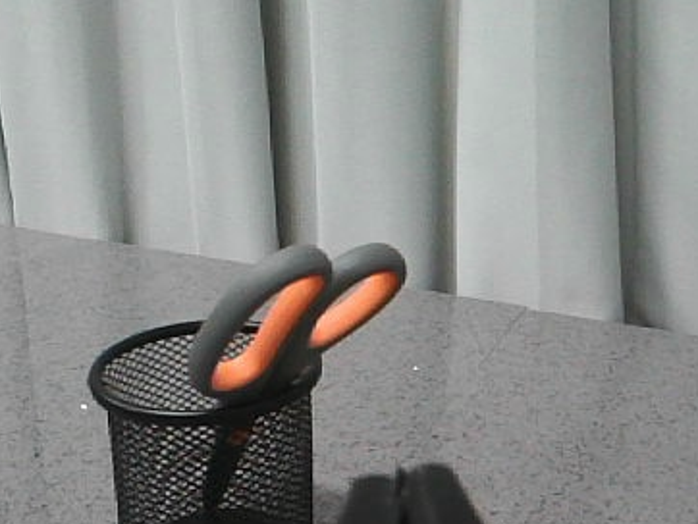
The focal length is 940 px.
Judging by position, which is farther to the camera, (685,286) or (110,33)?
(110,33)

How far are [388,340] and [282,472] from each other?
10.83 inches

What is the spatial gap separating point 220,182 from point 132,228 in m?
0.14

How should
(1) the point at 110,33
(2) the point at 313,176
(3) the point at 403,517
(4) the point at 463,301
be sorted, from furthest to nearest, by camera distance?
(1) the point at 110,33 > (2) the point at 313,176 > (4) the point at 463,301 > (3) the point at 403,517

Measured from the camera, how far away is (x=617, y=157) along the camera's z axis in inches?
25.89

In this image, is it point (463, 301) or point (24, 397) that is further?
point (463, 301)

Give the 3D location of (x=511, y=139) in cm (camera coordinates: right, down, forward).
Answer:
(11.4, -8.6, 65.7)

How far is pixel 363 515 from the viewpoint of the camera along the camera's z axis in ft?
0.32

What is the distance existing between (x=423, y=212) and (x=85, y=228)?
0.32m

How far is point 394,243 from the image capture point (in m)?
0.74

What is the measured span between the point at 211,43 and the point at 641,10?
0.32m

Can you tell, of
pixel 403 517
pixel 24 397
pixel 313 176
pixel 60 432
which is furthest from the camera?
pixel 313 176

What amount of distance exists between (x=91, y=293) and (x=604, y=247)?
1.243ft

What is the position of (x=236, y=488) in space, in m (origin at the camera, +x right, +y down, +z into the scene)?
(-0.042, 0.085, 0.356)

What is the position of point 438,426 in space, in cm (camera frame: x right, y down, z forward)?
(5.0, 9.2, 52.3)

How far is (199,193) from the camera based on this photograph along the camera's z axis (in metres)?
0.78

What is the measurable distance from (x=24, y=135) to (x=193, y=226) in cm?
17.7

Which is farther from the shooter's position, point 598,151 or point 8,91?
point 8,91

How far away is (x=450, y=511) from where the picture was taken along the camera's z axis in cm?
9.8

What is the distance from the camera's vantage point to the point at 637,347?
0.62 meters

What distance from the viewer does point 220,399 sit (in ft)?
1.10

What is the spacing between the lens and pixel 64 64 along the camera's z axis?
80.9 cm

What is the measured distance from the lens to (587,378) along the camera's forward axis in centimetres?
57.8
